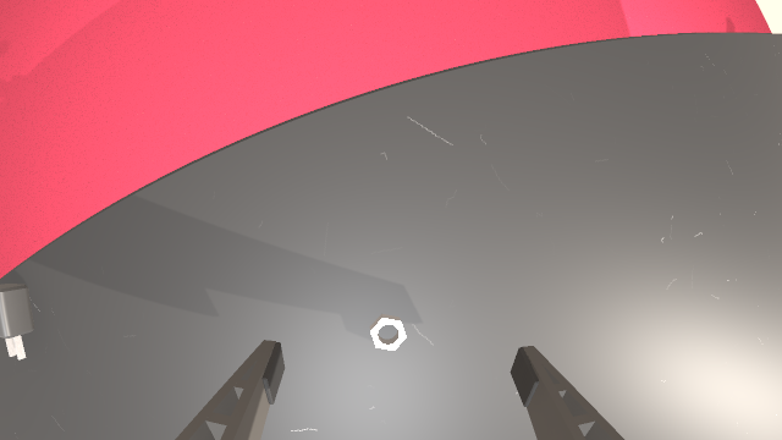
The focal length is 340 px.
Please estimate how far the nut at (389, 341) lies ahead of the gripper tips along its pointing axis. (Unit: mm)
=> 18 millimetres forward.
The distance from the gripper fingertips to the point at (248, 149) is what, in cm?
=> Around 10.4 centimetres, I'd say.
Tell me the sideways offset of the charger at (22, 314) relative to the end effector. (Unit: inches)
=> 8.6 inches left, approximately.
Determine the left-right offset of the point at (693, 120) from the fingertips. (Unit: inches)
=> Probably 7.8 inches right.
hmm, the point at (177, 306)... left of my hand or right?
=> Easy: left.
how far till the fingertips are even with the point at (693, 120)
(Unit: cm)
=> Roughly 7.5 centimetres.
